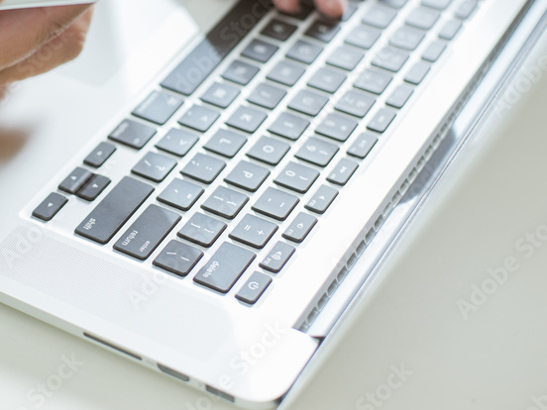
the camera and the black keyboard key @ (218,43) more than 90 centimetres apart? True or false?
false
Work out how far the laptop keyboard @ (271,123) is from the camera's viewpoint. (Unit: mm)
662 millimetres
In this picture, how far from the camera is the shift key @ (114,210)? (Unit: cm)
61.7 centimetres
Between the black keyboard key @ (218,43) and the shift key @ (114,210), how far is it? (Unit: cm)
14.2 centimetres
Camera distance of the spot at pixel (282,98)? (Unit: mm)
679 millimetres
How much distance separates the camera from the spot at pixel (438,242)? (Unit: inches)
24.5 inches
